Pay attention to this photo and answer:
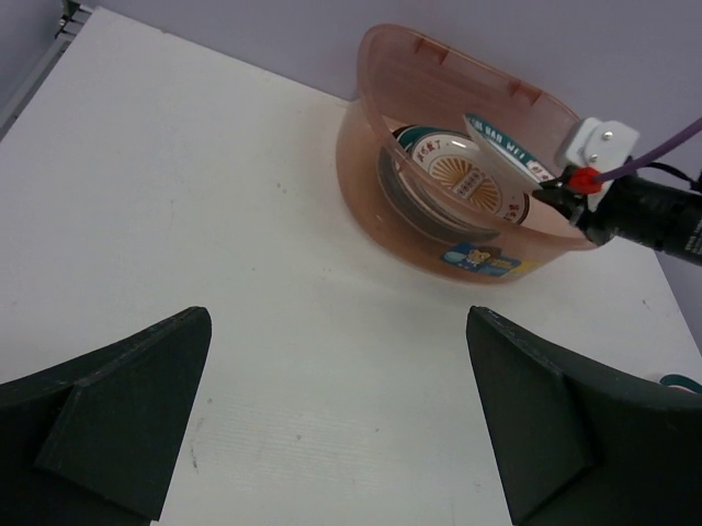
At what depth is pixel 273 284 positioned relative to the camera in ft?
1.576

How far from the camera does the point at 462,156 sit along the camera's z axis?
0.668 m

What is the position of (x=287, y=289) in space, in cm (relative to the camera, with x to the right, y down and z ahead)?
(-7.4, 2.4, 48.4)

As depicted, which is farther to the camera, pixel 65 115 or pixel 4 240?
pixel 65 115

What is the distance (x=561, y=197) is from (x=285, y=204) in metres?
0.321

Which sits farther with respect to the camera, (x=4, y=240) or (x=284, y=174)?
(x=284, y=174)

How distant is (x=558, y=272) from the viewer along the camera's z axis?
70.1cm

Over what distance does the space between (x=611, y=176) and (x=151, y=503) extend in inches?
17.26

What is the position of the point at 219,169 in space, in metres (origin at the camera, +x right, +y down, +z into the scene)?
(-0.167, -0.124, 0.532)

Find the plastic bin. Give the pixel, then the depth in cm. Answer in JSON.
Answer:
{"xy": [377, 218], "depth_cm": 56.7}

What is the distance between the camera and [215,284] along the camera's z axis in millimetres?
453

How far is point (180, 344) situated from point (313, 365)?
0.335 m

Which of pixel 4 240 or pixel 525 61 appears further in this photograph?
pixel 525 61

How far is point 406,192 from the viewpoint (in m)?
0.479

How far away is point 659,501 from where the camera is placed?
0.061 metres

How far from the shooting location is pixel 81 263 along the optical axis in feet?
1.344

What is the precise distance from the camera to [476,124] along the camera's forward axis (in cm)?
50.9

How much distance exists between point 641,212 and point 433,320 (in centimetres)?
25.3
